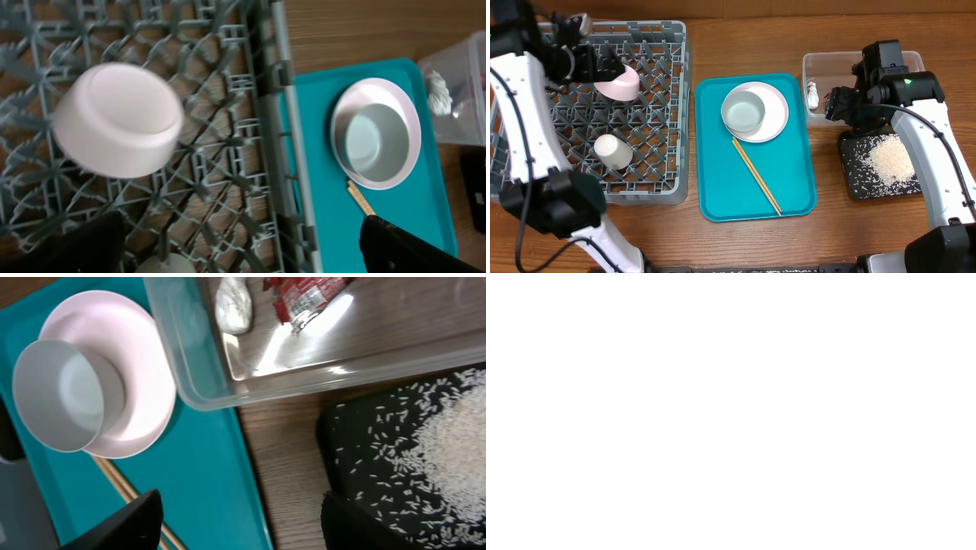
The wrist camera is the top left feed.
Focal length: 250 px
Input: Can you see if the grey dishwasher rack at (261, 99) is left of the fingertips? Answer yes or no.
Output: no
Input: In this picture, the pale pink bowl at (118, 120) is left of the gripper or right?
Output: Left for the pale pink bowl at (118, 120).
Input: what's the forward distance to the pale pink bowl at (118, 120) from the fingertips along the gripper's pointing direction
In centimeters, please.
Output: Still 13.2 cm.
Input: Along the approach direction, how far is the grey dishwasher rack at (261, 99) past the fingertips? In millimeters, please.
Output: Around 250 mm forward.
